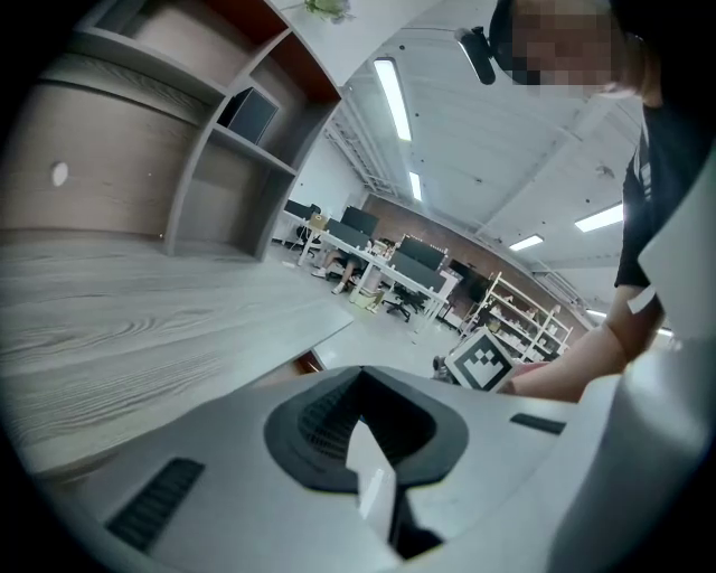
depth diff the spot at (393, 191) - the spot at (480, 351) (metres) = 3.73
depth reading for the spot at (452, 249) (metres) = 3.70
the spot at (355, 303)/the spot at (245, 208) closer to camera = spot at (245, 208)
the spot at (414, 260) vs the spot at (454, 328) nearer = spot at (414, 260)
Euclidean distance the spot at (393, 191) to the spot at (452, 249) (metres) = 2.05
